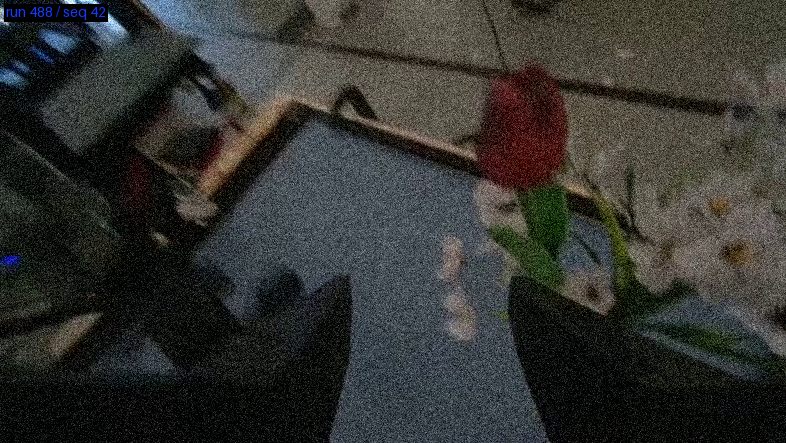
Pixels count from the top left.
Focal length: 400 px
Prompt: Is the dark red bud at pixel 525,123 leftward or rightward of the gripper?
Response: right

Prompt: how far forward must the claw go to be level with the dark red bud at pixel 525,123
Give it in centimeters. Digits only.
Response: 4.8

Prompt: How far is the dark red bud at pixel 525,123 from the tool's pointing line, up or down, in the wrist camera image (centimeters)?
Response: up: 3.9

